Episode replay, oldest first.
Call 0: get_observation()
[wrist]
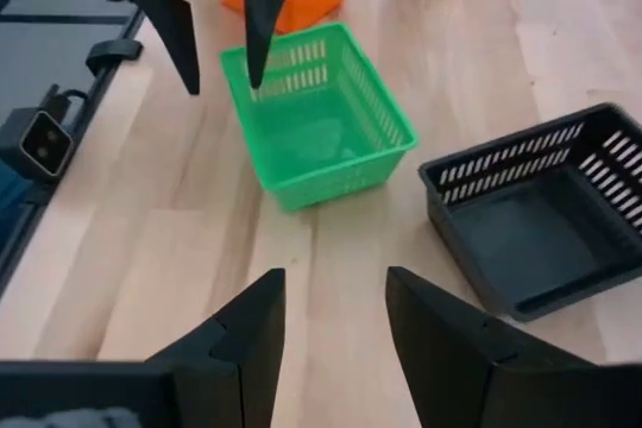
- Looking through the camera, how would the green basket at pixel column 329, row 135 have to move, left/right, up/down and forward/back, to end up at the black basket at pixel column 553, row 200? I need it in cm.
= 16.5 right, 5.9 down, 5.0 back
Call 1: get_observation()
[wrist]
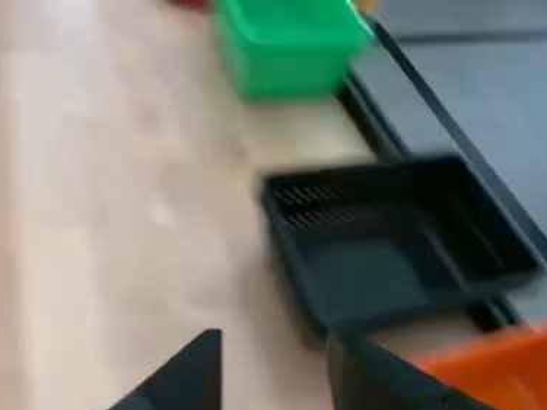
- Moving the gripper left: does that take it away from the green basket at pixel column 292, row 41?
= Yes
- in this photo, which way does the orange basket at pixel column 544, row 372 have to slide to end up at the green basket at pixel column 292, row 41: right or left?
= left
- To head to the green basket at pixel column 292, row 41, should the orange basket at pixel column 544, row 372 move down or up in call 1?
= up
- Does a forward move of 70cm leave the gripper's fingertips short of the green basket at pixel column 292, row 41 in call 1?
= No
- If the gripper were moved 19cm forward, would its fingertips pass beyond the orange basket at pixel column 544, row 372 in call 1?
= Yes
